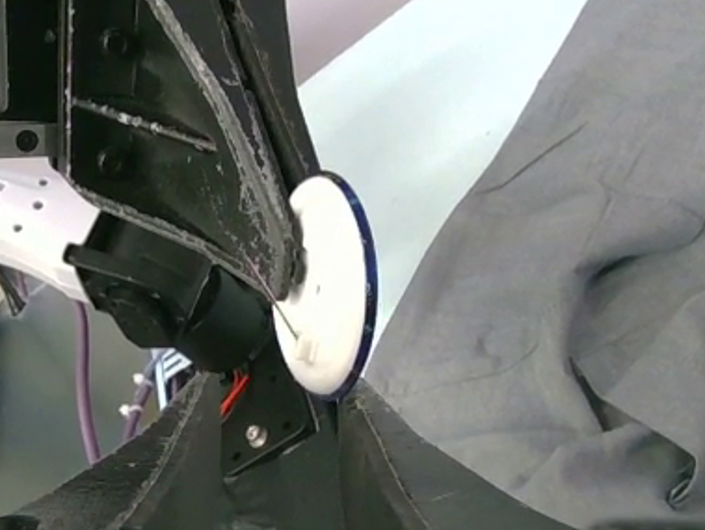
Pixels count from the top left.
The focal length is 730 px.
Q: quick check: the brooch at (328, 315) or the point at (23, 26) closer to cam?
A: The brooch at (328, 315), by the look of it.
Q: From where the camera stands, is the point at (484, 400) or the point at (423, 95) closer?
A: Looks like the point at (484, 400).
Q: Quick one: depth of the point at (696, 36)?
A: Depth: 46.9 cm.
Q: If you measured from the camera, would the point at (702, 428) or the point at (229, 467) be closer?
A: It's the point at (702, 428).
